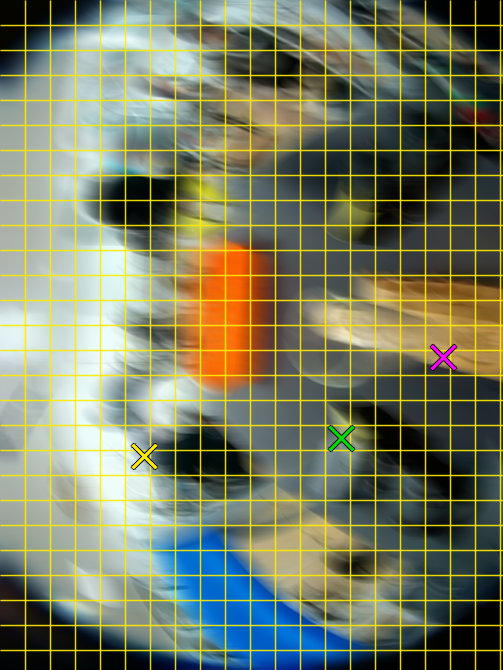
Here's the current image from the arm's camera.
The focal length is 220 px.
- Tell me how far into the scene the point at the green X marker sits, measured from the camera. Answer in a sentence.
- It's roughly 23.1 cm from the lens.
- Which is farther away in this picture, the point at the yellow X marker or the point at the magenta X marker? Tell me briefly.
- Farther: the point at the yellow X marker
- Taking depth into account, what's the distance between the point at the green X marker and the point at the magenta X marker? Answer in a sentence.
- It comes to 14.9 cm.
